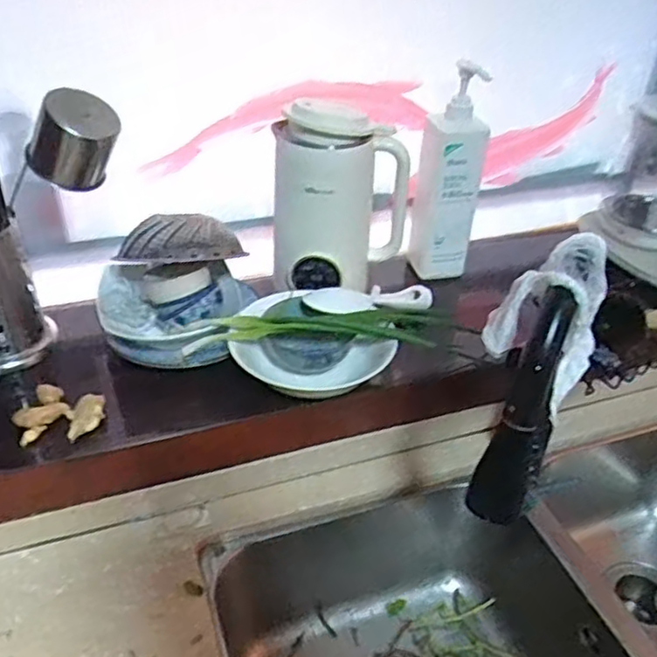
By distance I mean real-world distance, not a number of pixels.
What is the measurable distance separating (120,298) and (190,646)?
0.39 meters

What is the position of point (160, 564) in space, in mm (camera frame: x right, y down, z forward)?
(-178, 250, 691)

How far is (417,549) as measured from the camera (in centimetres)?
96.5

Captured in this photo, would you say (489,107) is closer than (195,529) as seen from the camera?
No

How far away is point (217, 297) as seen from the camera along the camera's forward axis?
29.85 inches

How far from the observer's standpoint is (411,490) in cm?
82.0

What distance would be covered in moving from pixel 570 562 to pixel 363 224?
0.45 m

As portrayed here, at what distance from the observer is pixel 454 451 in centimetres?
85.3

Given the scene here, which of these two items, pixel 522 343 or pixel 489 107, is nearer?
pixel 522 343

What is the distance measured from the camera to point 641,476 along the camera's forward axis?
98.7 centimetres

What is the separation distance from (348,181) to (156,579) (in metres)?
0.48

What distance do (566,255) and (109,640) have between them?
0.54 m

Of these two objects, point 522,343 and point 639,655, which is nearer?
point 522,343

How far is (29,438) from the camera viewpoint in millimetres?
665

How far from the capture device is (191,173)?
2.674 ft

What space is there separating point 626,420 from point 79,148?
0.91 metres

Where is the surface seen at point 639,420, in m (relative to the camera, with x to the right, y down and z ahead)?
(0.495, 0.147, 1.043)

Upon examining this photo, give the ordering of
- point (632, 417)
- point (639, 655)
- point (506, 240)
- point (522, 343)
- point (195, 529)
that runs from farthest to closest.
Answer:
point (632, 417)
point (506, 240)
point (195, 529)
point (639, 655)
point (522, 343)

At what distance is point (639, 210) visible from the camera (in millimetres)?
1018

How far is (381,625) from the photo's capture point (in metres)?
0.85

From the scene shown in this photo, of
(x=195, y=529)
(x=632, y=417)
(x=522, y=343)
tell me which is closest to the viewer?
(x=522, y=343)

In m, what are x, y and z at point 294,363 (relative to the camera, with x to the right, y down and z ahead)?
(-0.037, 0.039, 0.729)

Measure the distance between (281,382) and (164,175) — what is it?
0.997ft
